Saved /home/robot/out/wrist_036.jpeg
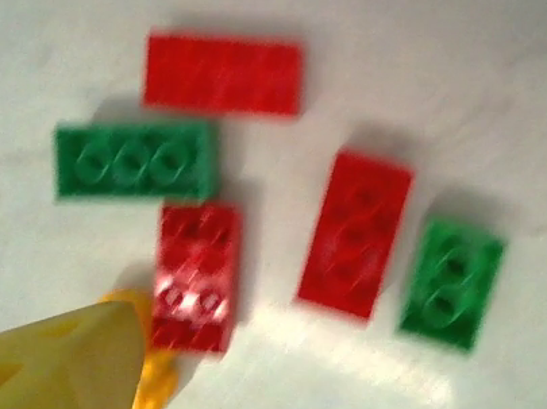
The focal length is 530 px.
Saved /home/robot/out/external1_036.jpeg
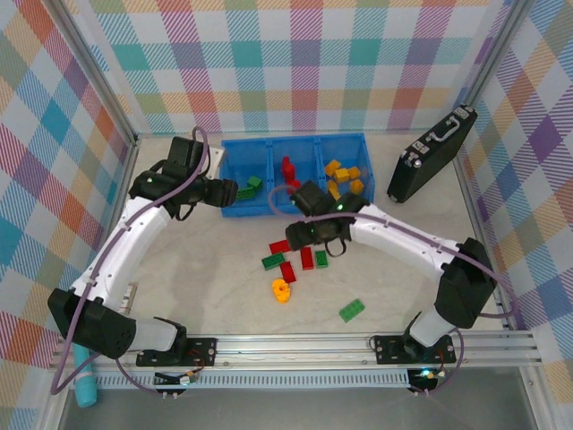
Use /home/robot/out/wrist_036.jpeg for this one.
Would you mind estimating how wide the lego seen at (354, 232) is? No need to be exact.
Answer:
3 cm
